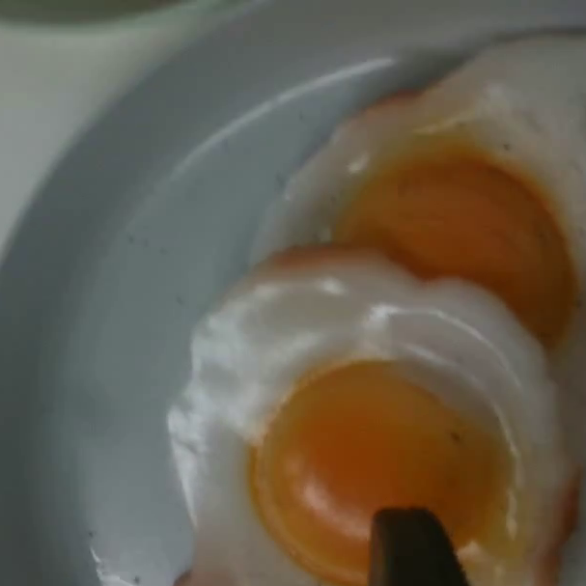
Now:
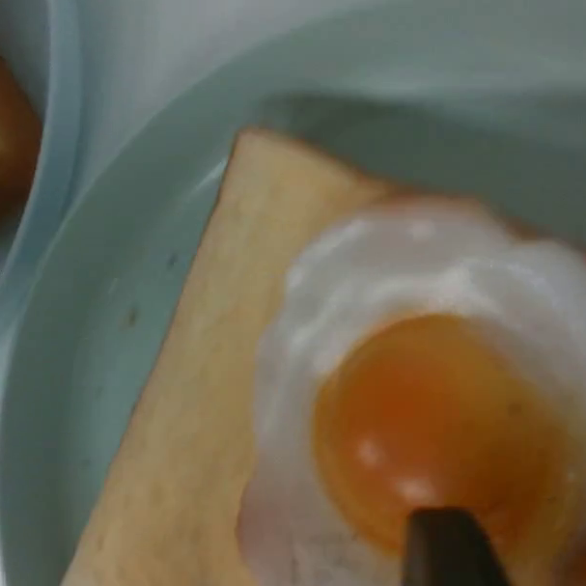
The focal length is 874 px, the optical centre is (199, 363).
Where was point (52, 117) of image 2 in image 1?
out of view
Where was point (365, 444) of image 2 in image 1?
moved
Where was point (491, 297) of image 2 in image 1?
moved
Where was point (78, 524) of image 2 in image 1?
out of view
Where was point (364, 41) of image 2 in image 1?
out of view
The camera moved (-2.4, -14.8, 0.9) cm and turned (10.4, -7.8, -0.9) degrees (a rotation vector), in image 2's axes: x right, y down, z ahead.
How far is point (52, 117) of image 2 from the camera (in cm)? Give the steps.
Same point in image 1: out of view, so can't triangulate
Depth: about 19.7 cm
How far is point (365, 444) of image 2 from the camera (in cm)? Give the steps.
Same point in image 1: it moved, so can't triangulate
Depth: about 12.5 cm
